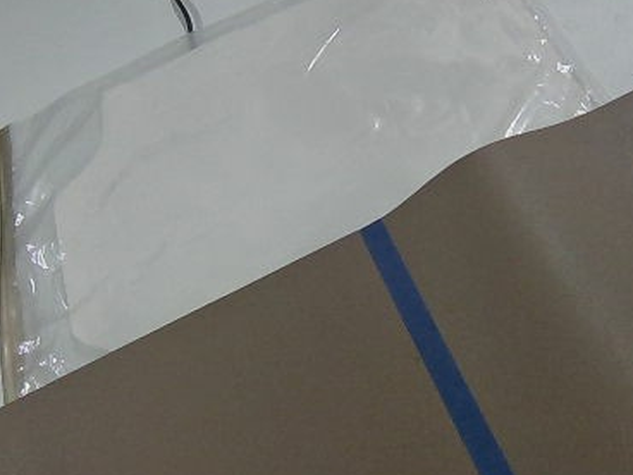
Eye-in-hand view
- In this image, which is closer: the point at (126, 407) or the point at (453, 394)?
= point at (453, 394)
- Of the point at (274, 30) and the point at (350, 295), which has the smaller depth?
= point at (350, 295)
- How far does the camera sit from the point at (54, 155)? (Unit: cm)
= 56.3
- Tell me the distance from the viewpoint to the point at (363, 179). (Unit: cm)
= 46.6
